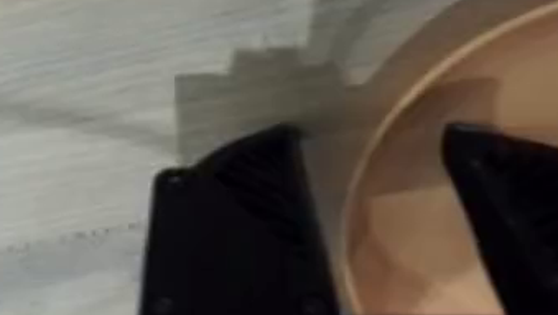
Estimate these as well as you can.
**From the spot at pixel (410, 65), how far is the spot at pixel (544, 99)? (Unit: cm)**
about 4.7 cm

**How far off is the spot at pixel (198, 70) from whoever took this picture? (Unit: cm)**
about 19.5 cm

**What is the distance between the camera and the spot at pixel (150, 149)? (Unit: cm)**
about 20.9 cm

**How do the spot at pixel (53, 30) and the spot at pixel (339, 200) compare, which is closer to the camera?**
the spot at pixel (53, 30)

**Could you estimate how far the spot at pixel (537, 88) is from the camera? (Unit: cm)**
about 20.2 cm

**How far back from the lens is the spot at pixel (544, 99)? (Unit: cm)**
about 20.4 cm

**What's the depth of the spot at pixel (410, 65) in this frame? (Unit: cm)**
about 19.5 cm

